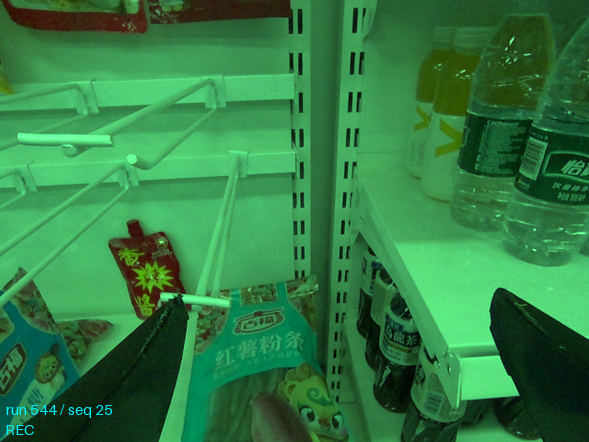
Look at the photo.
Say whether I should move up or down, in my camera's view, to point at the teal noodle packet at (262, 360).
down
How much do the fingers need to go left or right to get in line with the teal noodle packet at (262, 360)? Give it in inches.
2.5 to the left
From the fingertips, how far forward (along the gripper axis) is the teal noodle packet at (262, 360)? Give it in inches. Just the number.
9.8
